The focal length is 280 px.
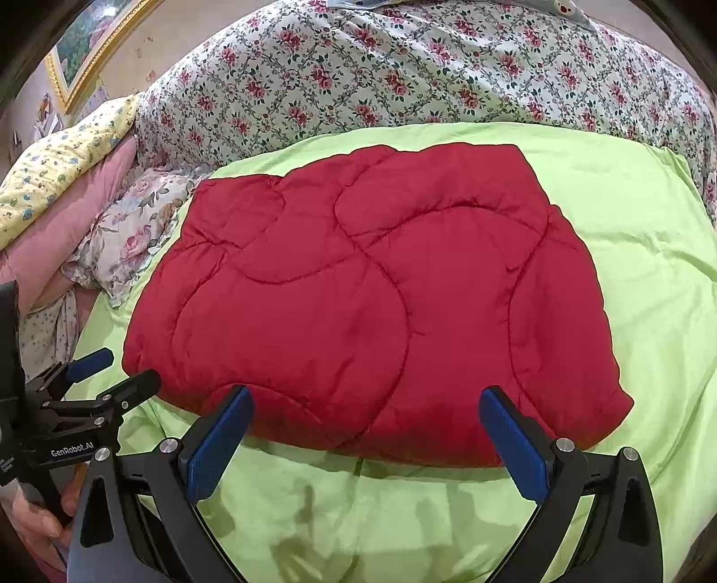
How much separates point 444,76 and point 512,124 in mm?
167

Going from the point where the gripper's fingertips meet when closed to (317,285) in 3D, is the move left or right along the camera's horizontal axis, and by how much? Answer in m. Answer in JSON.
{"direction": "left", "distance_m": 0.032}

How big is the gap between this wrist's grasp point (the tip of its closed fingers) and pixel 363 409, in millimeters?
29

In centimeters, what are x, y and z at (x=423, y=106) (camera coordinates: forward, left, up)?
(44.0, -12.1, 40.4)

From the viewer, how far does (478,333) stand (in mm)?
150

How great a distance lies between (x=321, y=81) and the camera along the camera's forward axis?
411 mm

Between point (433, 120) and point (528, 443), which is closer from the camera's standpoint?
point (528, 443)

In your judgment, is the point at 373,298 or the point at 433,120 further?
the point at 433,120

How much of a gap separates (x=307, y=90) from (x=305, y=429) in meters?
0.591

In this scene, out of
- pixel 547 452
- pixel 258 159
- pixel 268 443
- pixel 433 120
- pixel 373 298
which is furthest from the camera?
pixel 258 159

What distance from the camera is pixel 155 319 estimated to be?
228 millimetres

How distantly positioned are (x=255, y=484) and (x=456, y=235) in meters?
0.271

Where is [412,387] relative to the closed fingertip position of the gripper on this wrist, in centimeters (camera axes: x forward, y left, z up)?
(1.6, -2.6, -0.7)

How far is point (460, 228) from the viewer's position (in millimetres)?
186

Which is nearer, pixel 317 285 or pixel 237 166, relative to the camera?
pixel 317 285

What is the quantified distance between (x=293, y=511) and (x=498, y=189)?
13.03 inches

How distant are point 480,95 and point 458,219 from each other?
1.412 ft

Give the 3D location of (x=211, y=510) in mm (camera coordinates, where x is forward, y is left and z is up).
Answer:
(189, 153, -204)

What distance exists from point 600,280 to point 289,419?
1.041 ft

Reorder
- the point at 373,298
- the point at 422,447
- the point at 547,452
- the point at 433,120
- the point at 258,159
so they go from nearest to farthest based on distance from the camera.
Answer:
the point at 547,452, the point at 422,447, the point at 373,298, the point at 433,120, the point at 258,159

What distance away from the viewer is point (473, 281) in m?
0.163

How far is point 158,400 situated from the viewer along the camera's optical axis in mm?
269

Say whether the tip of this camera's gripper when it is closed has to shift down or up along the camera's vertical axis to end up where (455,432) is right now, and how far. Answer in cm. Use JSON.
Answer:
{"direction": "down", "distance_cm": 3.2}

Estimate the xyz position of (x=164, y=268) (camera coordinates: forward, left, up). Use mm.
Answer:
(277, 248, 48)

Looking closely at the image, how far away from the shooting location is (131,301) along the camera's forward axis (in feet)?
1.411

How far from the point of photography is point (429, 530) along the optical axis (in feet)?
0.479

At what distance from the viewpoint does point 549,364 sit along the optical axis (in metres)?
0.132
